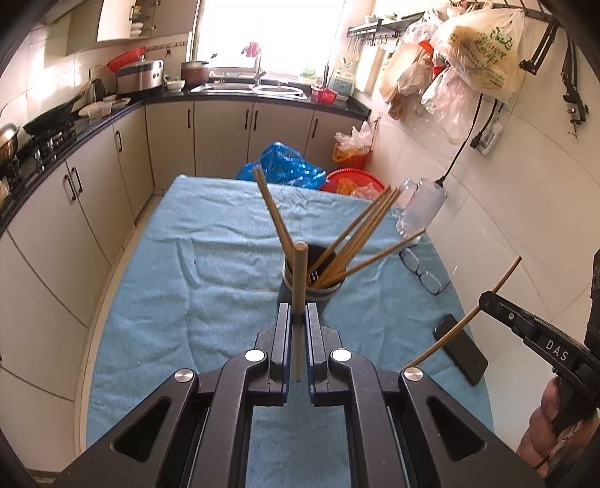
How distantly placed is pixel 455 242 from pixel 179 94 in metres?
1.592

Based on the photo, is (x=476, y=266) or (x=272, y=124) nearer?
(x=476, y=266)

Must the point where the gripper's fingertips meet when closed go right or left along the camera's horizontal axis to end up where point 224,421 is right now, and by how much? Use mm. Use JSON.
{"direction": "left", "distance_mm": 19}

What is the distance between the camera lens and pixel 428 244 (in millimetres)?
558

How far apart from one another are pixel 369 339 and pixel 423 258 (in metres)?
0.285

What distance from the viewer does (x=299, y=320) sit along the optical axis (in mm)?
123

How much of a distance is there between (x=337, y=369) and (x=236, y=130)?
146.7 centimetres

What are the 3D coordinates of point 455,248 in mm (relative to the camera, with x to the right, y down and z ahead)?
(498, -4, 612)

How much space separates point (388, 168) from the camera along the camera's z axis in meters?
1.029

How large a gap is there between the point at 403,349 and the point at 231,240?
37.1 centimetres

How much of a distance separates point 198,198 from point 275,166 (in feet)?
1.592

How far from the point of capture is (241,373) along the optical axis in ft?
0.217

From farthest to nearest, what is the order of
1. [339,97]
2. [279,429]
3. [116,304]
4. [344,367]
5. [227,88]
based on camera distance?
[339,97] > [227,88] > [116,304] > [279,429] > [344,367]

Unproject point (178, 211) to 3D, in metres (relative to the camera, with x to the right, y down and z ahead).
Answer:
(-0.262, -0.085, 0.450)

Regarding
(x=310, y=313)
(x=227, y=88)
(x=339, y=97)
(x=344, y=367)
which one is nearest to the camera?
(x=344, y=367)

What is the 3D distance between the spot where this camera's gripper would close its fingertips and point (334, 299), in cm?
26.9

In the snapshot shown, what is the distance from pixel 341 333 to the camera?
13.57 inches

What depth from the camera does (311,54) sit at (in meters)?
1.332

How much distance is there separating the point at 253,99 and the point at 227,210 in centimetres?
101.2

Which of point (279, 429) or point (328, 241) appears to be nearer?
point (279, 429)

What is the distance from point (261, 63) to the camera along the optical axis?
1.371 meters

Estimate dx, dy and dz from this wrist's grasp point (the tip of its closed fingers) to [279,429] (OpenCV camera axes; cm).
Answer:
(-2.4, 19.4, 9.8)

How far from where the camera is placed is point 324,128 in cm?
128.8

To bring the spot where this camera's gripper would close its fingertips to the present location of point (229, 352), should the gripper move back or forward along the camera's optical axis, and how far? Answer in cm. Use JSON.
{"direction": "forward", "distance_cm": 15.7}

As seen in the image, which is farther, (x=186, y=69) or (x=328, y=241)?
(x=186, y=69)

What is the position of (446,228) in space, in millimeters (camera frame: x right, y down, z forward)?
(495, -71, 655)

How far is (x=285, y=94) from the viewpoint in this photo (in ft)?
4.014
